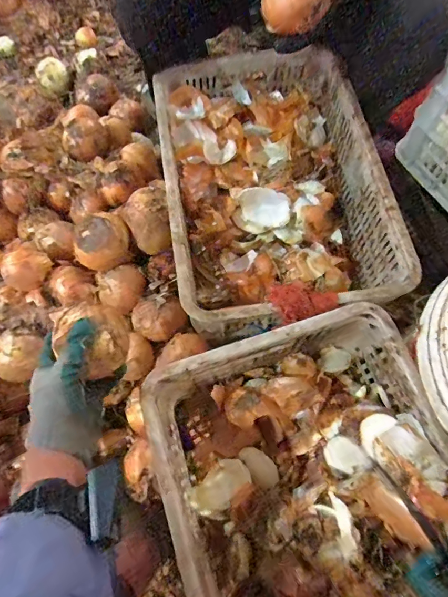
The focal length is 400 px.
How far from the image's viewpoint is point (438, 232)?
2.764ft

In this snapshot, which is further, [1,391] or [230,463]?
[1,391]

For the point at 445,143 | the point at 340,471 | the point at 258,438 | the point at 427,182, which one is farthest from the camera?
the point at 427,182

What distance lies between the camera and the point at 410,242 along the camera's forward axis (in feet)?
1.970

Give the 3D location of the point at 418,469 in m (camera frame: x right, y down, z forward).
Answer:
(0.234, 0.205, 0.479)

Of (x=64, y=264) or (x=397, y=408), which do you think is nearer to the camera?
(x=397, y=408)

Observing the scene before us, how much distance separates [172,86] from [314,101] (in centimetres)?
30.9

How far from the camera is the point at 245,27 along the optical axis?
0.761 meters

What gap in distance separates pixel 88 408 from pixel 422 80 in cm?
75.8

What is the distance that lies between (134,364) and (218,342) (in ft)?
0.522

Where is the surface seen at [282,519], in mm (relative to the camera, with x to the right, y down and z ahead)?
(80, 304, 548)

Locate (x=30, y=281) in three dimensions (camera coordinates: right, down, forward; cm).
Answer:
(-33.4, -2.9, 68.7)

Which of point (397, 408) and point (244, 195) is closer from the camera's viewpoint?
point (397, 408)

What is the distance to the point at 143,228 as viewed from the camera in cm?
69.2

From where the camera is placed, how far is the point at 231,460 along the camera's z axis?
24.51 inches

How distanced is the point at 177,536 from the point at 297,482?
0.701 feet

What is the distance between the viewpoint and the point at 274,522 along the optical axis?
1.792 ft

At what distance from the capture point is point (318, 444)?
1.995ft

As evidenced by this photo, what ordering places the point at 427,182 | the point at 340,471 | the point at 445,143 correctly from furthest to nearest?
the point at 427,182, the point at 445,143, the point at 340,471

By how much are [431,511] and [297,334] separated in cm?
25.0

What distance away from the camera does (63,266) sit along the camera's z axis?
72.8cm

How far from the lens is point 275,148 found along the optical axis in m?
0.784

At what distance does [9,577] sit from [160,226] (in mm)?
510
